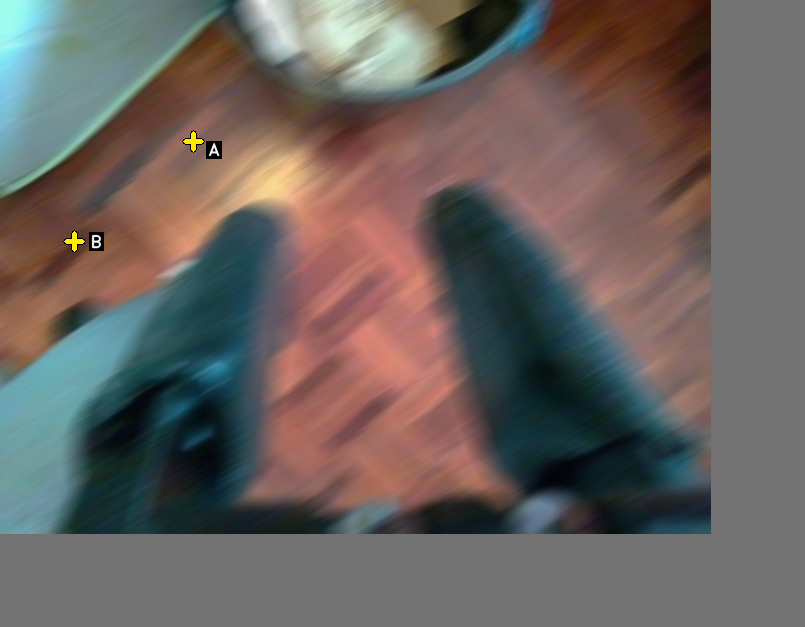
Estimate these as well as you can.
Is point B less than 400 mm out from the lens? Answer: Nope
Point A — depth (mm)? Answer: 629 mm
